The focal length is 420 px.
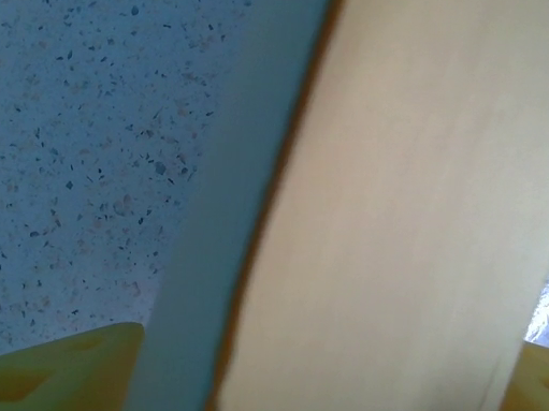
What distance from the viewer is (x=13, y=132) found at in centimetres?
17.4

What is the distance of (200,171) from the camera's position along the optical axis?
0.164 m

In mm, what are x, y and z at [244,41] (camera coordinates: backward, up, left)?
(-158, 63, 11)

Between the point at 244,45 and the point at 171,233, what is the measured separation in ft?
0.257

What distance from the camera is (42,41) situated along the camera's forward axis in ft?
0.556

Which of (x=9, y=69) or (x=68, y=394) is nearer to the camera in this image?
(x=68, y=394)

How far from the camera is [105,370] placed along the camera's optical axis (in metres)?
0.078

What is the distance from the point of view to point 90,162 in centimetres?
17.0

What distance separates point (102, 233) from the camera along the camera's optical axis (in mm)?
171

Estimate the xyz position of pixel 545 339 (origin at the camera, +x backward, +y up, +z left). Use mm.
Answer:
(-150, -49, -99)

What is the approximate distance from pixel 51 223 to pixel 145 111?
0.061m

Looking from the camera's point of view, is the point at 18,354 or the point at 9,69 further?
the point at 9,69

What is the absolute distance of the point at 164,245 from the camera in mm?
168

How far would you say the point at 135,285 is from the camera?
0.559ft

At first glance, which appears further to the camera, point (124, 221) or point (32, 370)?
point (124, 221)

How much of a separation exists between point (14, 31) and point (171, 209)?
98 mm

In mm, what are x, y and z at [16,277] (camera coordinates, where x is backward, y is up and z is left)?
(-177, -30, 107)

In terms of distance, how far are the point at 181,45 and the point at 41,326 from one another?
0.128 meters

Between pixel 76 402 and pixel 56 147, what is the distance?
0.130 meters

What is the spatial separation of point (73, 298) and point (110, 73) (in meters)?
0.093

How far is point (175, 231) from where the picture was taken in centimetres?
16.7
